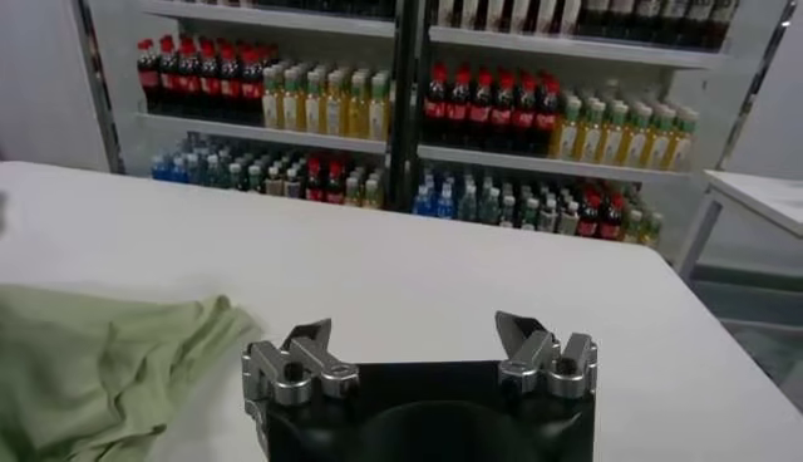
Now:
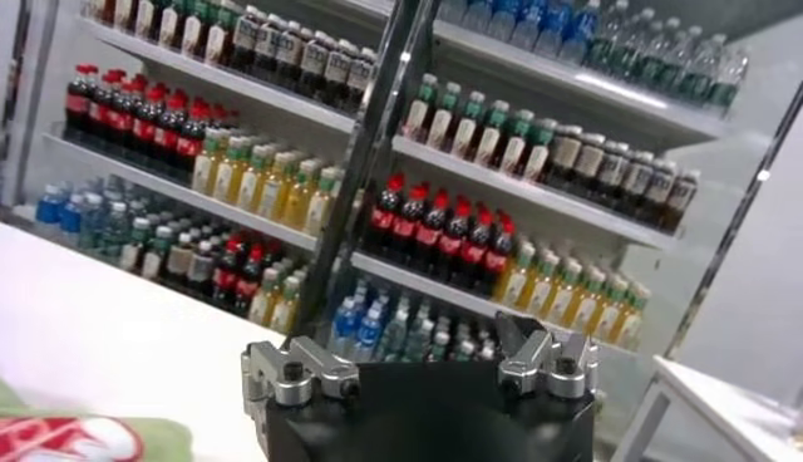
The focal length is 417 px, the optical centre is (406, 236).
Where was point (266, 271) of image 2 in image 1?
[348, 181]
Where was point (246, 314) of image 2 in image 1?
hidden
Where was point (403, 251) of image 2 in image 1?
[460, 133]
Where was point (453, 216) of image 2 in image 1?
[499, 89]
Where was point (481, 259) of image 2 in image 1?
[532, 122]
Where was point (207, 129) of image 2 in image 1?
[262, 70]
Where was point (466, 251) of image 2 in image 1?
[517, 119]
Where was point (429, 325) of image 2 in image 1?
[496, 192]
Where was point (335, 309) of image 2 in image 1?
[413, 198]
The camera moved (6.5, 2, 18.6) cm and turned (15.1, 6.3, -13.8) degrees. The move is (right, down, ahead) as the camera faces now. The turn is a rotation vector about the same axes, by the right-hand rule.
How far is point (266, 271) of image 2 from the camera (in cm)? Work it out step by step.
In image 1: (348, 181)
Lens distortion: small
Corrected for the turn = (348, 181) rotated by (-15.1, -6.3, 13.8) degrees = (303, 272)
Shift in x = 303 - 266 = 37 px
Pixels from centre = 303 - 406 = -103 px
Depth = (focal length · move right - pixels from centre · move ahead) / shift = (417 · 6.5 - (-103) · 18.6) / 37 = (2710.5 - (-1915.8)) / 37 = 4626.3 / 37 = 125.0 cm
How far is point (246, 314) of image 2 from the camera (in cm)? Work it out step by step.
In image 1: hidden, so can't triangulate
Depth by eye ≈ 127.2 cm
